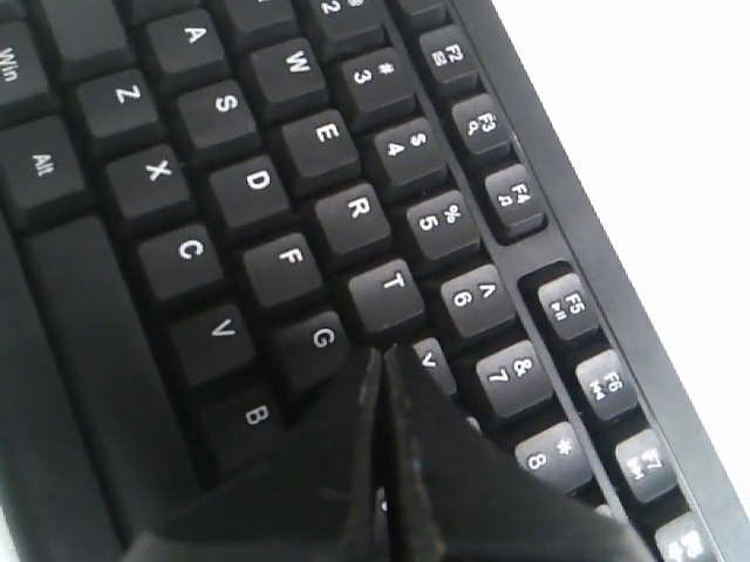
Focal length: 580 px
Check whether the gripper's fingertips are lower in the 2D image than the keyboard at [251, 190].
yes

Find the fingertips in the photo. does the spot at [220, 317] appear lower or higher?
higher

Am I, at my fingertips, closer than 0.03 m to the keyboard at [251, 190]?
no

